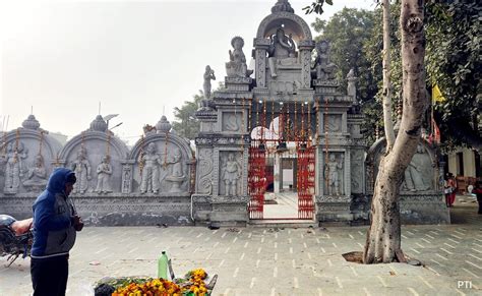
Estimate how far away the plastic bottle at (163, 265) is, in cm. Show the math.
Edge pixels: (162, 251), (163, 279)
Physical size ≈ 29.7 cm
Apparent size = √((163 − 162)² + (279 − 251)²) = 28 px
Focal length ≈ 320 px
Depth = focal length × physical size ÷ apparent size = 320 × 29.7 ÷ 28 = 339.4 cm
